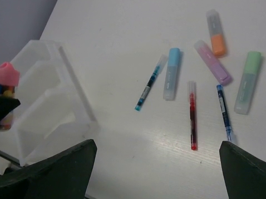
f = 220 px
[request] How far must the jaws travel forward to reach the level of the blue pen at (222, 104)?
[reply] 19 cm
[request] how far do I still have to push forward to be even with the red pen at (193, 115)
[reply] 19 cm
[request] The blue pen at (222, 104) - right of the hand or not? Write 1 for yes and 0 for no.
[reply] 1
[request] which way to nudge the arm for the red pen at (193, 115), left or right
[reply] right
